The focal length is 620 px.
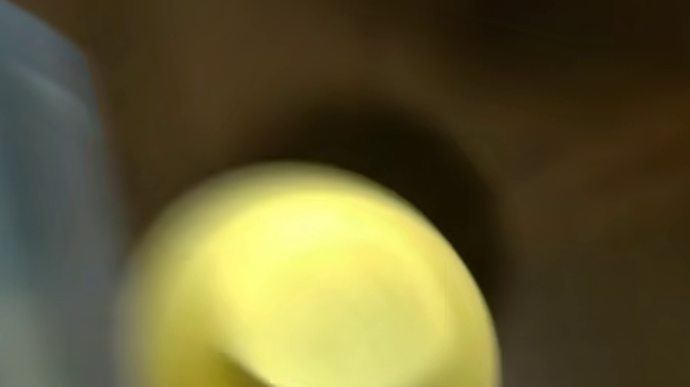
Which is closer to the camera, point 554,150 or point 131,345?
point 554,150

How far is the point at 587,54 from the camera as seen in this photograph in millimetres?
252

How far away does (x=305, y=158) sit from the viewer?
0.270 meters

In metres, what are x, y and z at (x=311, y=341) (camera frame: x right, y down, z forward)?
(-0.014, 0.064, 0.262)

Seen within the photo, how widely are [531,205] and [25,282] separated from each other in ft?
0.769

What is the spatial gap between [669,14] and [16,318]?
315 millimetres

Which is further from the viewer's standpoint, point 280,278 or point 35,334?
point 35,334

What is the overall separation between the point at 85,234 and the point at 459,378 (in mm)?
181

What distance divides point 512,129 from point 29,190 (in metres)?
0.223

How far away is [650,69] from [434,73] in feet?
0.273

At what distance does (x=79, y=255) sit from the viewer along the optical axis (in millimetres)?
286

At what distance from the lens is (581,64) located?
9.92 inches

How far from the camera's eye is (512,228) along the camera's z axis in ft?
0.828

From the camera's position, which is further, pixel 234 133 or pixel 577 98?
pixel 234 133

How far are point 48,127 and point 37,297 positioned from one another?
0.082 metres

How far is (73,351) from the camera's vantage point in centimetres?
28.4

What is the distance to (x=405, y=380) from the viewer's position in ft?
0.830

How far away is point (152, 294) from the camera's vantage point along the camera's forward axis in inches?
10.93

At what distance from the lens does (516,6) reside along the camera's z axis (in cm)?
25.8

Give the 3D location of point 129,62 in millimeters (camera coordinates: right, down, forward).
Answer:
(-100, -60, 289)

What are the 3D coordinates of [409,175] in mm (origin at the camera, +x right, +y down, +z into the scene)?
(26, -7, 261)
